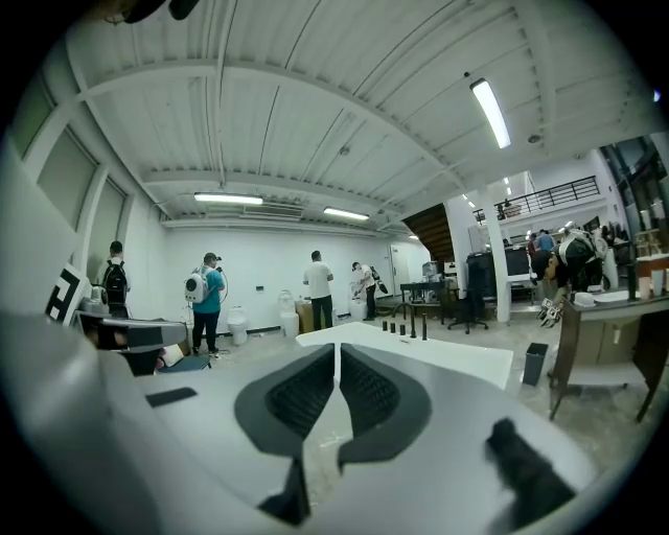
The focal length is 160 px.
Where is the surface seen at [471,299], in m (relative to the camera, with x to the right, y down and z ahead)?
(2.190, 0.530, 2.115)

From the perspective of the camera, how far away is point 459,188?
8.713ft

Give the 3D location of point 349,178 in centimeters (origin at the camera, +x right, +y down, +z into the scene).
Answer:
(21.3, -168.0, 274.7)

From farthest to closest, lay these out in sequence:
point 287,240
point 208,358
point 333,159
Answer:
point 287,240 > point 333,159 > point 208,358

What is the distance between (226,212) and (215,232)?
25.30 inches

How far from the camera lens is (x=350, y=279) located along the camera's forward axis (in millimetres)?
5005

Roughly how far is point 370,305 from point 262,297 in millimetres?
2776

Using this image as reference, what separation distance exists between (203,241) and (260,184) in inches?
88.51

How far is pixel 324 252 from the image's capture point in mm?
4667

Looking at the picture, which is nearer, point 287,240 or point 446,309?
point 446,309

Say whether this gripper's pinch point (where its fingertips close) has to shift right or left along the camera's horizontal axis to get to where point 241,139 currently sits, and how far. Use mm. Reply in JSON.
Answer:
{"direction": "left", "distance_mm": 1237}

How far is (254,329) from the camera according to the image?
3.415 m

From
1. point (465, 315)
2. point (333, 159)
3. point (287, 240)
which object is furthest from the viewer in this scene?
point (287, 240)

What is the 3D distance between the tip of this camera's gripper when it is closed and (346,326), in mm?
1738

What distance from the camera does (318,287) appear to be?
3.047 meters

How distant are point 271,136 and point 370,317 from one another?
4313mm

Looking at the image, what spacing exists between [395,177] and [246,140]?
2.622m

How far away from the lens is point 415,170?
8.343ft

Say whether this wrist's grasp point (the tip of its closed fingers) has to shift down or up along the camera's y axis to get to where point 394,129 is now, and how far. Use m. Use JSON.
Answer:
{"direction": "up", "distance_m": 1.676}

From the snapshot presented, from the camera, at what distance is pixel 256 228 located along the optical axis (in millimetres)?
3769

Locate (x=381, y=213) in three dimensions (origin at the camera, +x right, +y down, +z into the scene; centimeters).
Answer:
(100.0, -125.5, 353.7)

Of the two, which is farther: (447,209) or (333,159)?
(447,209)

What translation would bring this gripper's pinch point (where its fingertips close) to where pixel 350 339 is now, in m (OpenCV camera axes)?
(0.138, 0.712, 1.484)

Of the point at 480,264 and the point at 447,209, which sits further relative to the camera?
the point at 447,209

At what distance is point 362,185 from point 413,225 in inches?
96.57

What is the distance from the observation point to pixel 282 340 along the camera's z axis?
2.992 metres

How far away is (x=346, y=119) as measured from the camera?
1494 mm
